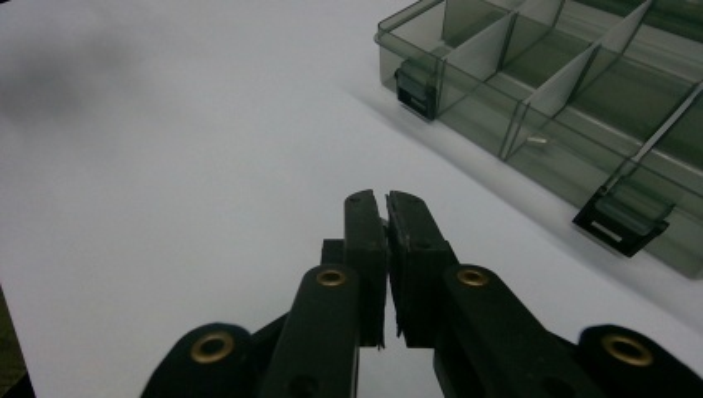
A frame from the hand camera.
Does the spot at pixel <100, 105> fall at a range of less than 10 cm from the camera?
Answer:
Nope
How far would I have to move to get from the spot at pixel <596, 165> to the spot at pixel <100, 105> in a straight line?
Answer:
Somewhere around 30.2 cm.
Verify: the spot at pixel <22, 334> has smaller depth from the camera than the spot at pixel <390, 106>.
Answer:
Yep
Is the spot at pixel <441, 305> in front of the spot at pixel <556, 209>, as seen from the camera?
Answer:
Yep
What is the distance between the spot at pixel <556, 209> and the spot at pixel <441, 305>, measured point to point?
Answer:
Best guess: 13.5 cm.
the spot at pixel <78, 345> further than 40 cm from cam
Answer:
Nope
